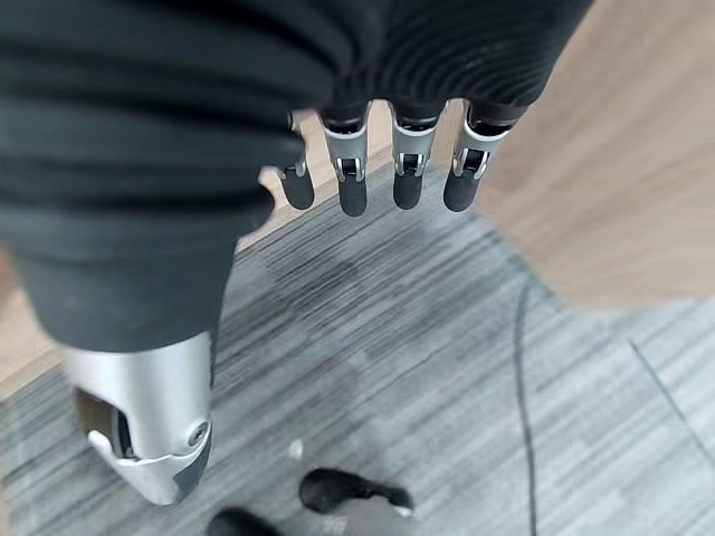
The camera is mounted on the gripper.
Need the camera-distance difference: the surface at (288, 213) minus the surface at (637, 202).
[a] 123 mm
[b] 267 mm
[b]
Need the camera-distance difference: the surface at (310, 430) minus the surface at (106, 57).
[a] 265 mm
[b] 124 mm
[c] 566 mm
[d] 58 mm
[c]
closer to camera: the surface at (365, 300) or the surface at (197, 207)?
[a] the surface at (197, 207)
[b] the surface at (365, 300)
[a]
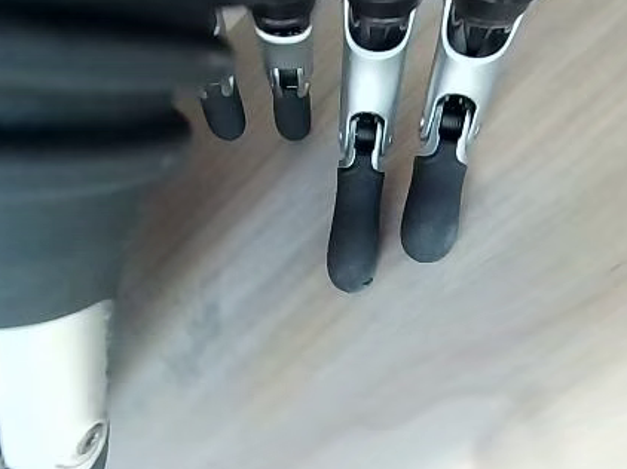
Need the camera-distance difference: the surface at (382, 27) minus the surface at (51, 420).
[a] 30 mm
[b] 14 mm
[a]
Need the camera-distance difference: the surface at (608, 18) minus the surface at (89, 226).
[a] 37 mm
[b] 77 mm
[b]
closer to camera: the surface at (291, 58) or the surface at (15, 330)?
[a] the surface at (15, 330)
[b] the surface at (291, 58)
[a]
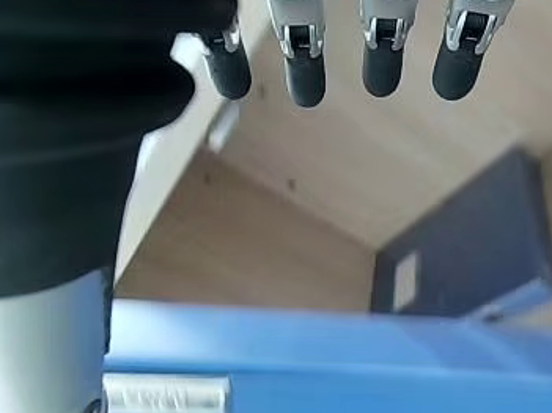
Need the camera-distance difference: the surface at (414, 372) minus the surface at (84, 307).
[a] 30 mm
[b] 62 mm
[b]
Need the camera-distance difference: the surface at (351, 252) minus the surface at (293, 3).
[a] 1045 mm
[b] 648 mm
[b]
closer to camera: the surface at (242, 68) or the surface at (368, 393)?
[a] the surface at (368, 393)
[b] the surface at (242, 68)
[a]
